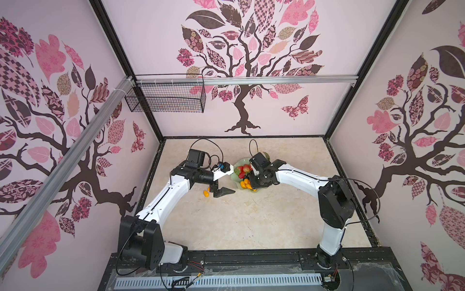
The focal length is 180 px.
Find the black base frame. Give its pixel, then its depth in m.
(366, 268), 0.743 m
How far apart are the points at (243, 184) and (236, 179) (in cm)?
5.2
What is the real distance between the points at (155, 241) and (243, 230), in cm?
50.4
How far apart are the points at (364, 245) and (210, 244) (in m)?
0.706
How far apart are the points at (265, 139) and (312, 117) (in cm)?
34.4
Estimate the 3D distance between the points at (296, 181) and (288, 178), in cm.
3.0
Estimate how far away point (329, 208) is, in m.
0.486
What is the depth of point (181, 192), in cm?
54.8
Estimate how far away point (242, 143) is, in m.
1.201
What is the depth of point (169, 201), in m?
0.493
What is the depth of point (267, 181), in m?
0.762
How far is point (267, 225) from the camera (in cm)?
86.1
